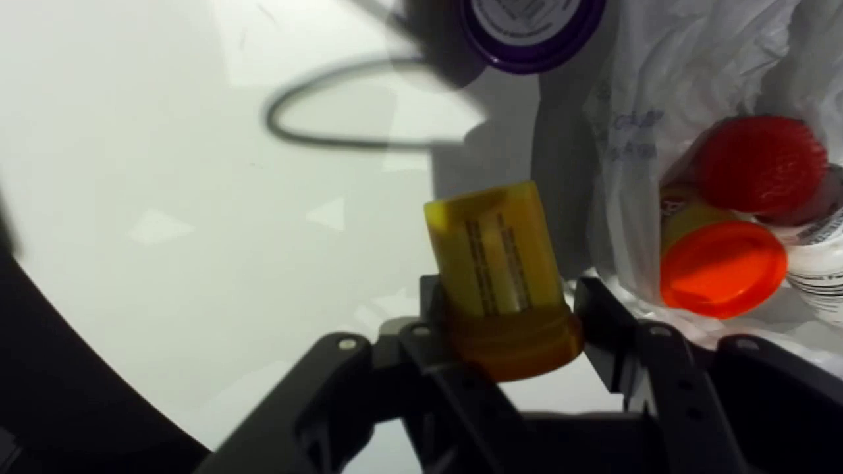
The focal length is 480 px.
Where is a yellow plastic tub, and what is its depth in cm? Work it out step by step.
Pixel: (490, 257)
Endpoints: (481, 190), (525, 378)
Span in the image = √((525 - 481)² + (378 - 190)²) = 193 px
Actual span ≈ 5.9 cm
Distance from the camera = focal length × actual span / span in the image = 480 × 5.9 / 193 = 14.7 cm
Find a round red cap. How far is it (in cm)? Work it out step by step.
Pixel: (760, 164)
Endpoints: (750, 213), (766, 115)
Span in the image = √((766 - 750)² + (213 - 115)²) = 99 px
Actual span ≈ 4.3 cm
Distance from the camera = focal length × actual span / span in the image = 480 × 4.3 / 99 = 20.8 cm
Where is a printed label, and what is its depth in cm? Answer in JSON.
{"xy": [816, 280], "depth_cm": 23.2}
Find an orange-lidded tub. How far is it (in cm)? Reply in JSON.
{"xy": [722, 269], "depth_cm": 21.0}
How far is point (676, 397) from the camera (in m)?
0.09
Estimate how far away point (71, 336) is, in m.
0.33
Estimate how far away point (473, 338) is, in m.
0.15
